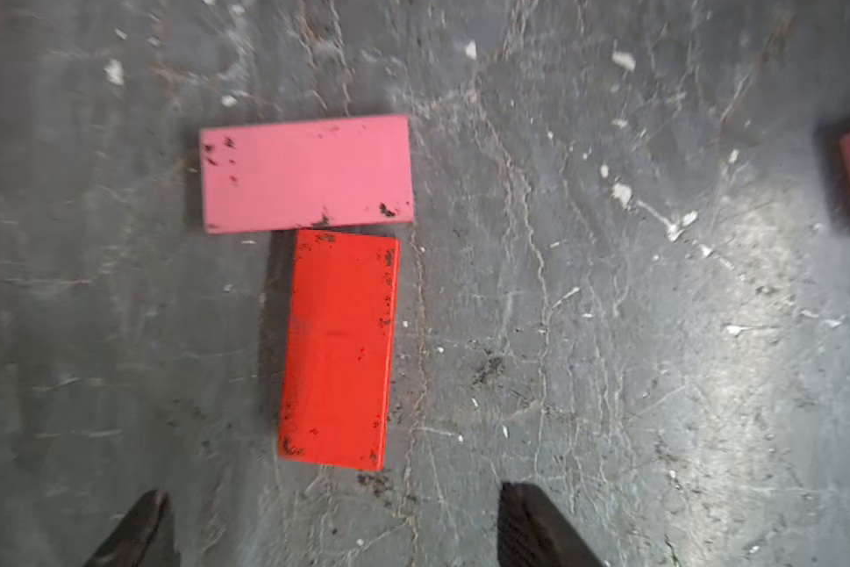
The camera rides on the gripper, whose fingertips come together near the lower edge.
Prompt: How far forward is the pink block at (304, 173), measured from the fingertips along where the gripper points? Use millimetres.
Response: about 88 mm

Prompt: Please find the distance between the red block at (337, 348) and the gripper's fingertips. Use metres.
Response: about 0.068 m

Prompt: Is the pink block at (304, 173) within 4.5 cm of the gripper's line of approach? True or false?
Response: true

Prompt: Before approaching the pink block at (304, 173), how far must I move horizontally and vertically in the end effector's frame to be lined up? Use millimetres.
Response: left 10 mm, up 20 mm

